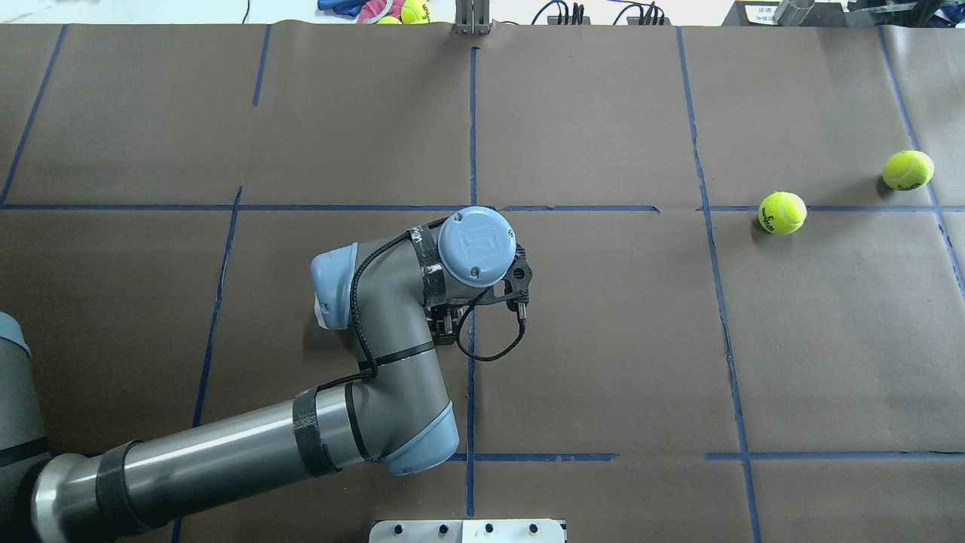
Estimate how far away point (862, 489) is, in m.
0.741
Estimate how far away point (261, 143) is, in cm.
93.6
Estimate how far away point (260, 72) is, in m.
0.989
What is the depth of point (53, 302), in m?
0.828
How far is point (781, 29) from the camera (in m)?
1.038
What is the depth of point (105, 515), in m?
0.443
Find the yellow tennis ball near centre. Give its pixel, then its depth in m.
(779, 213), 0.836 m
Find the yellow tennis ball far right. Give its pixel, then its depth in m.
(909, 170), 0.871 m
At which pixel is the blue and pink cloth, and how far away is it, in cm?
(368, 12), 116.6 cm
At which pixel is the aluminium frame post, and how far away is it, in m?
(472, 16), 0.992 m
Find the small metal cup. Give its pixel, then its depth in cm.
(788, 13), 108.0 cm
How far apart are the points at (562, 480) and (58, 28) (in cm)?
124.4
